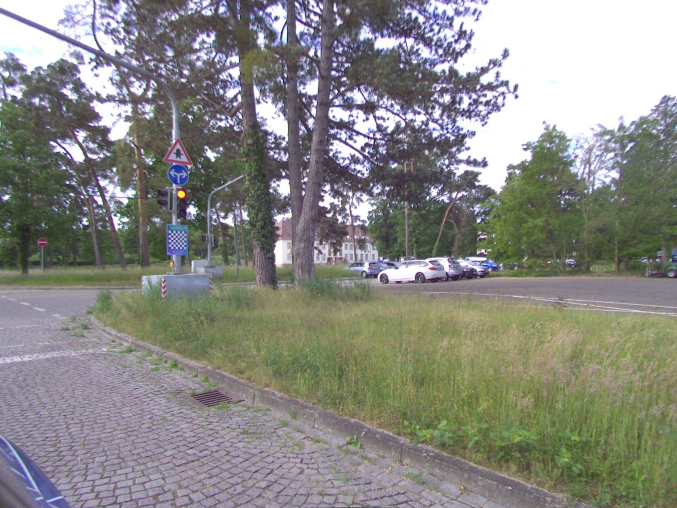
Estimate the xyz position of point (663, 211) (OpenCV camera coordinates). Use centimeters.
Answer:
(1742, -220, 2192)

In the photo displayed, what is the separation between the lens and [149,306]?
8866 mm

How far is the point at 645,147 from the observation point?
2433 centimetres

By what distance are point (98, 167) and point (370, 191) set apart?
29.0m

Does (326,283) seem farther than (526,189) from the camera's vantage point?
No

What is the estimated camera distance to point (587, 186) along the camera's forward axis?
2531 centimetres

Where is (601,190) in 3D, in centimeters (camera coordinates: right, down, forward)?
(1612, -378, 2521)

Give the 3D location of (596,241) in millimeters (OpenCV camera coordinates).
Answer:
(16847, -791, 26909)

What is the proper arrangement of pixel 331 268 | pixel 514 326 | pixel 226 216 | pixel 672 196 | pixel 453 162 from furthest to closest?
1. pixel 226 216
2. pixel 331 268
3. pixel 672 196
4. pixel 453 162
5. pixel 514 326

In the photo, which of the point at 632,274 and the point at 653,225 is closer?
the point at 653,225

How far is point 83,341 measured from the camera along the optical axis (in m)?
9.14

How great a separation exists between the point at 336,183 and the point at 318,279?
9400mm

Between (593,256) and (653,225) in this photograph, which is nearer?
(653,225)

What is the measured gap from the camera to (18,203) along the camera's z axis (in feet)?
107

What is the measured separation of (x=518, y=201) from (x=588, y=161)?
15.7 ft

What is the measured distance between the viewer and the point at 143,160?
115 feet

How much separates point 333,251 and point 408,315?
34665mm

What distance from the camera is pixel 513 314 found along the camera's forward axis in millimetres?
7921

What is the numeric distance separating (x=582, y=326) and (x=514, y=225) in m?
25.9

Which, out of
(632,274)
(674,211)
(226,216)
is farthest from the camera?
(226,216)

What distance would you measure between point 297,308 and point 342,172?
10729 millimetres

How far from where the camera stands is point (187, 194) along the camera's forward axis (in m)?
38.7

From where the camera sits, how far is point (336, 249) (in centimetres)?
4343
